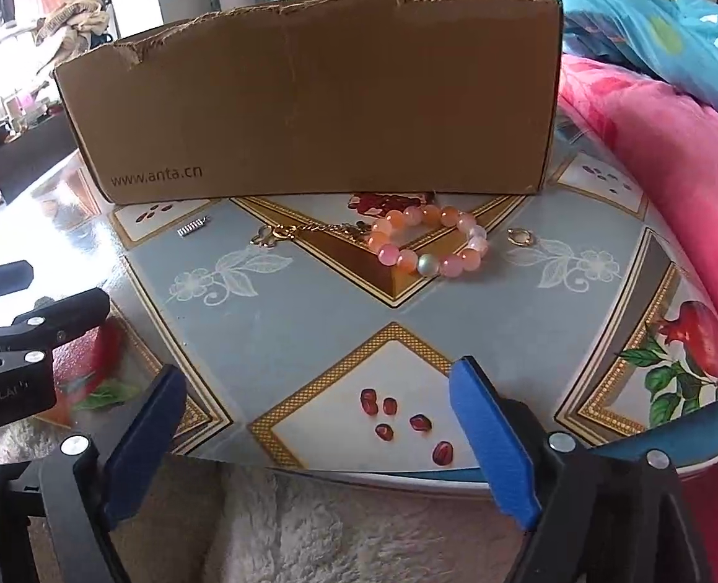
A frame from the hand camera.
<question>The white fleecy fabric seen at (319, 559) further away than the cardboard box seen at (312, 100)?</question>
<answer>no</answer>
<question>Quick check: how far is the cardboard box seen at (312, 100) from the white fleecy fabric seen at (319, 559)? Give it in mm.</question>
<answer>194</answer>
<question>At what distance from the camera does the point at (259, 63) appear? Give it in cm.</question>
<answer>16.0</answer>
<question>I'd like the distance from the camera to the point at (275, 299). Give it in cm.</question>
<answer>16.0</answer>
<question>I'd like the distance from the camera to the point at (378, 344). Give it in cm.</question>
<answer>14.0</answer>
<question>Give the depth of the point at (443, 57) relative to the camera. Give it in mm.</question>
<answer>153</answer>
